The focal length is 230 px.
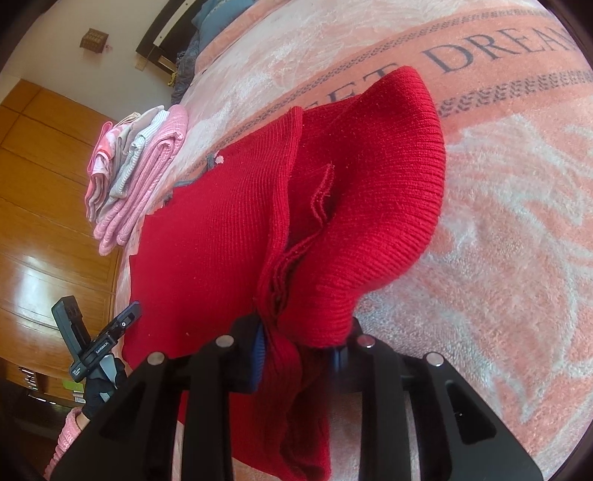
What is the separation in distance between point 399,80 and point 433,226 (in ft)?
0.229

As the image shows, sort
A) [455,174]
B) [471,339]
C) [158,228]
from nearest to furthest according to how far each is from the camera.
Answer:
1. [471,339]
2. [455,174]
3. [158,228]

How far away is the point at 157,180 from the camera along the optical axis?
49.0 cm

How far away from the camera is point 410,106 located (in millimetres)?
78

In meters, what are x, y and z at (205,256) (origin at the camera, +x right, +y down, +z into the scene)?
(-0.070, 0.013, 0.168)

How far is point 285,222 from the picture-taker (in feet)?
0.387

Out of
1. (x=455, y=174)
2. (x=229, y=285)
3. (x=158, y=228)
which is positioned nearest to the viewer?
(x=455, y=174)

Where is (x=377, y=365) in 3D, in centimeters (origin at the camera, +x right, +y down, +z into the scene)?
(2.6, 4.0, 6.3)

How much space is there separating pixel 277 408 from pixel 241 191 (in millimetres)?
142

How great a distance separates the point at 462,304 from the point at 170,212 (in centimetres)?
32.3

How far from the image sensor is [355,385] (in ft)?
0.219

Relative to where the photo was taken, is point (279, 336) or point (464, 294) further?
point (279, 336)

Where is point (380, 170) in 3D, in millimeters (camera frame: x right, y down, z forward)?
(34, -28, 86)

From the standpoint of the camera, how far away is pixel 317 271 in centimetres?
8.4

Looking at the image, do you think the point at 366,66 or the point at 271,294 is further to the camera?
the point at 366,66

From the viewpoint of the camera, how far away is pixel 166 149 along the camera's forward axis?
43.9cm

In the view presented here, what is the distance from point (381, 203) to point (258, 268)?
3.07 inches

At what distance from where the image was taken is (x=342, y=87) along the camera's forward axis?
0.507 ft

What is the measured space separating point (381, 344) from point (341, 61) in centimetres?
23.1

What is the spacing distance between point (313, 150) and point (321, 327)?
0.101 meters

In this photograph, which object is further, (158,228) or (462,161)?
(158,228)

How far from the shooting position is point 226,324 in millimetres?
136

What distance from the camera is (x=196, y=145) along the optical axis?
34.5 cm
